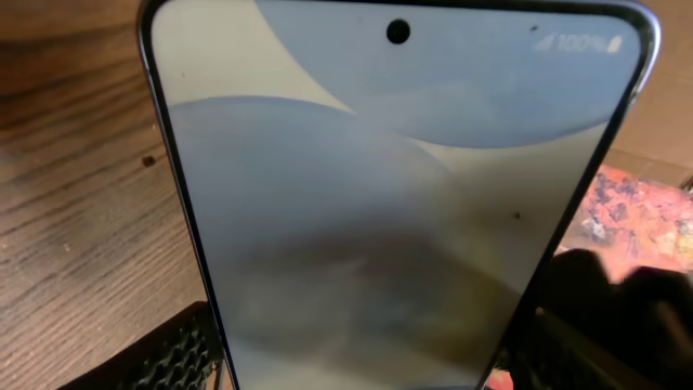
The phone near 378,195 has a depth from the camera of 63 mm.
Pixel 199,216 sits 67 mm from the camera.
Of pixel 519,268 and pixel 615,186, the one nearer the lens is pixel 519,268.
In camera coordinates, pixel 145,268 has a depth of 147 mm.
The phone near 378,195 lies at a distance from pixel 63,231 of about 110 mm.
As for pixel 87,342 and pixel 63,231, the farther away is pixel 87,342.
